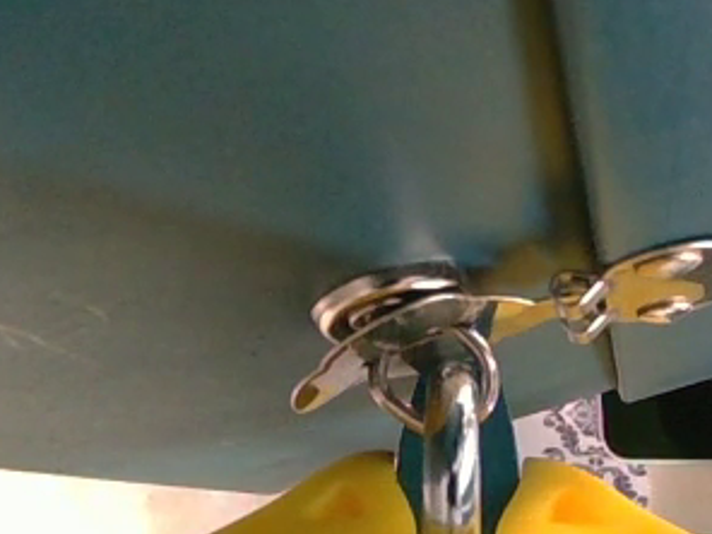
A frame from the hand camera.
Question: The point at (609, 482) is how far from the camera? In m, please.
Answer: 0.610

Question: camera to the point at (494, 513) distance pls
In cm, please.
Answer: 8.1

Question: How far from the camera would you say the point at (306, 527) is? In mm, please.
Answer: 79

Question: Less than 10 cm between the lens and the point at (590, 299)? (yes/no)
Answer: Yes

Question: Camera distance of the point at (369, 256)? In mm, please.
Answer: 73

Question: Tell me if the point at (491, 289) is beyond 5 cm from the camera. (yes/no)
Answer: Yes

